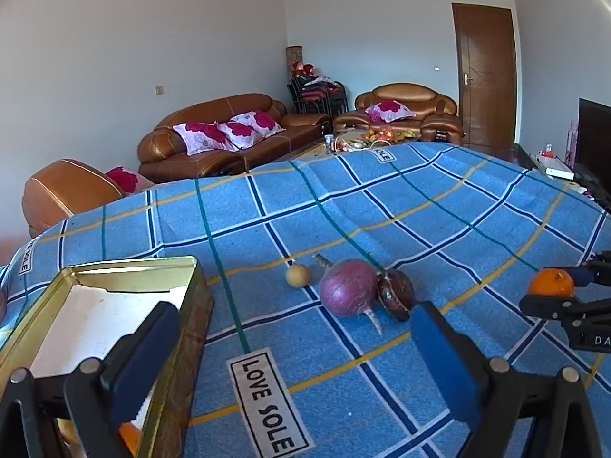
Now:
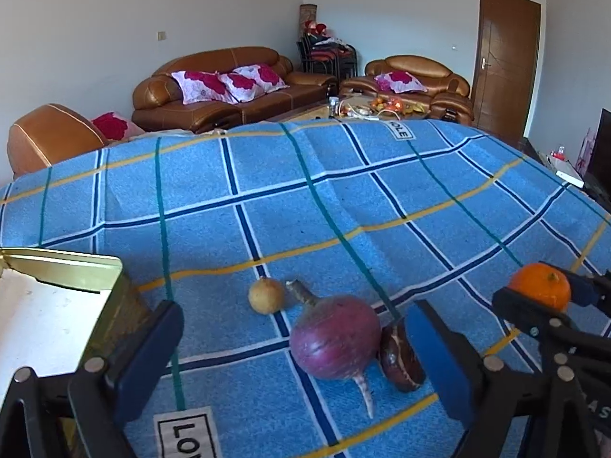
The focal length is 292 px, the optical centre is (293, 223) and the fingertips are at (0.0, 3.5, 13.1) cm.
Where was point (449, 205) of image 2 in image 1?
[427, 205]
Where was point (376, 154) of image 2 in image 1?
[366, 175]
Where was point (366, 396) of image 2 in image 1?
[375, 322]
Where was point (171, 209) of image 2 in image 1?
[216, 230]
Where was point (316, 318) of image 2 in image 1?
[333, 271]
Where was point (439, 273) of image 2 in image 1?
[421, 250]
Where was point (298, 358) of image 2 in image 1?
[325, 302]
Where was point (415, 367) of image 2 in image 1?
[404, 296]
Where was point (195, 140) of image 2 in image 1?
[227, 179]
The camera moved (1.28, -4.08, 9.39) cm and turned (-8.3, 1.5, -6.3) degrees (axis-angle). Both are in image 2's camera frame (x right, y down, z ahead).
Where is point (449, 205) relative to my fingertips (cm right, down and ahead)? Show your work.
Match in image 1: (427, 205)
Lens distortion: too large to triangulate
Estimated depth ≈ 29.0 cm
Right of the camera ≈ 17.3 cm
Down from the camera ≈ -2.0 cm
From the fingertips = (right, down, depth) − fingertips = (17.3, -2.0, 29.0) − (0.0, 3.5, 13.1) = (17.3, -5.5, 15.9) cm
Is that point where the fingertips would close? no
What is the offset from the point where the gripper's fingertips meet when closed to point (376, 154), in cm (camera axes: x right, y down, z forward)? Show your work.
Match in image 1: (366, 175)
Lens distortion: too large to triangulate
Estimated depth ≈ 33.3 cm
Right of the camera ≈ 9.9 cm
Down from the camera ≈ -8.3 cm
From the fingertips = (right, down, depth) − fingertips = (9.9, -8.3, 33.3) − (0.0, 3.5, 13.1) = (9.9, -11.8, 20.2) cm
Is that point where the fingertips would close? no
